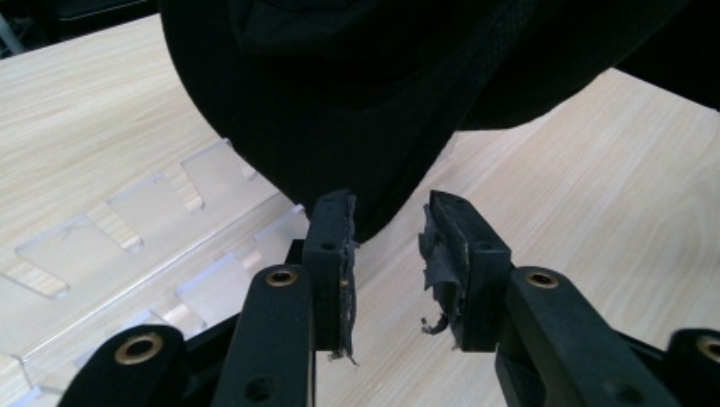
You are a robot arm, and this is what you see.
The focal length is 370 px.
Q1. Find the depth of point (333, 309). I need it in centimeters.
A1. approx. 7.8 centimeters

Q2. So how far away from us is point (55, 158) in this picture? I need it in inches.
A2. approx. 11.2 inches

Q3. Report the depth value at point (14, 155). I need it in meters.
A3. approx. 0.284 meters

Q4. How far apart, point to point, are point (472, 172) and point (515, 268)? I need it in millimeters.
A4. approx. 233 millimeters

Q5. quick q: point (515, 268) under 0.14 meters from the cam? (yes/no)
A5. yes

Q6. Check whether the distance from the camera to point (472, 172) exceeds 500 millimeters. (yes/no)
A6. no

